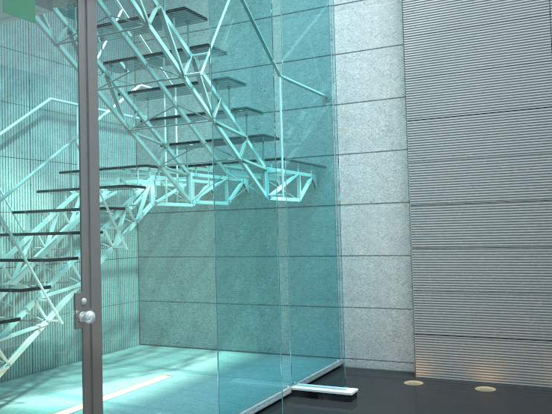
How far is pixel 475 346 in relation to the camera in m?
4.67

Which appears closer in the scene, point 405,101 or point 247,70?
point 247,70

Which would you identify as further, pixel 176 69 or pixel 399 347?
pixel 399 347

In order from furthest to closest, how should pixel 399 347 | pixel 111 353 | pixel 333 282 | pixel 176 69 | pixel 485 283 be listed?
pixel 399 347 → pixel 485 283 → pixel 333 282 → pixel 176 69 → pixel 111 353

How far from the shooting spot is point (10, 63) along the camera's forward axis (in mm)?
2364

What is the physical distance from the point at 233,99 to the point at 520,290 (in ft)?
7.89

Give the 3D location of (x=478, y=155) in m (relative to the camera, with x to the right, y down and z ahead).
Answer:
(1.41, -0.36, 4.67)

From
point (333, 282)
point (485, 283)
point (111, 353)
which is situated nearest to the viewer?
point (111, 353)

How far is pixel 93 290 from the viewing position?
271cm

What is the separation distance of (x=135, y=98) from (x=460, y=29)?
2711mm

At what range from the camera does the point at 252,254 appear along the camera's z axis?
138 inches

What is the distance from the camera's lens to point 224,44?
3.60 metres

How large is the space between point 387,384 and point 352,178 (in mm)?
1592

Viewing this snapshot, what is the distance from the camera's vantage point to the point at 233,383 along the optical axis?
11.6 feet

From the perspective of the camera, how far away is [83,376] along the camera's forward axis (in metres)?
2.65

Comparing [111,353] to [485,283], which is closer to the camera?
[111,353]

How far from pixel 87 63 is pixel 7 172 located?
2.09 feet

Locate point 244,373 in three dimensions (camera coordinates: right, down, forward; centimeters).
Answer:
(-16, 88, 351)

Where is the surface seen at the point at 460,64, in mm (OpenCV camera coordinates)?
(1309, -1010, 4743)

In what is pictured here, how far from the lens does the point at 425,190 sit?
4835 millimetres

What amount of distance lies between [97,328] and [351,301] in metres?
2.87

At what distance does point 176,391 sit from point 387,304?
233cm

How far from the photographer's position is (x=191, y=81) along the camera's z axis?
3452 mm
